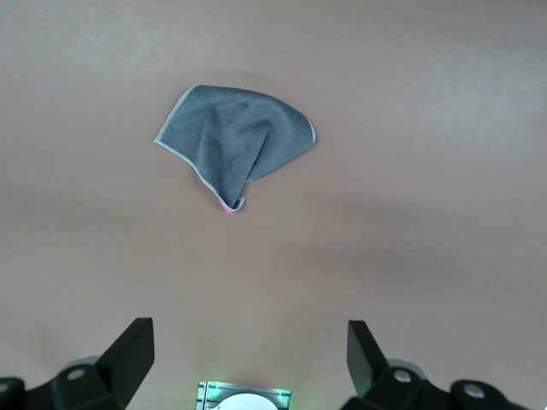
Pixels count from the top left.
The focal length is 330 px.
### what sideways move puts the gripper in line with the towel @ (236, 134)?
4.9 cm to the left

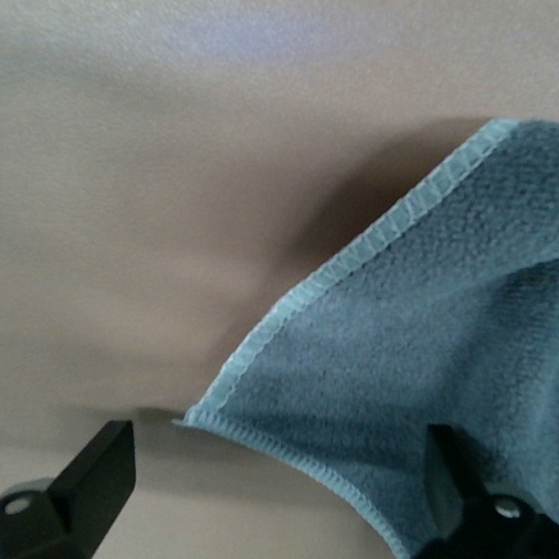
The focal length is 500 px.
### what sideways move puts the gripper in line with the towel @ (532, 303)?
6.7 cm to the right

